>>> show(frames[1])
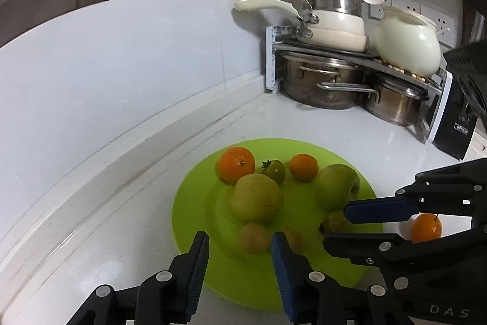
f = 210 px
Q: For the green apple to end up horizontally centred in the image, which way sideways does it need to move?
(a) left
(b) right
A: a
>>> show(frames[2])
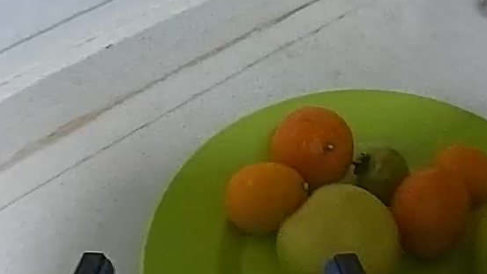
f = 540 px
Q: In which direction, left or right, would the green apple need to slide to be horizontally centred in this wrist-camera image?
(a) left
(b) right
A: a
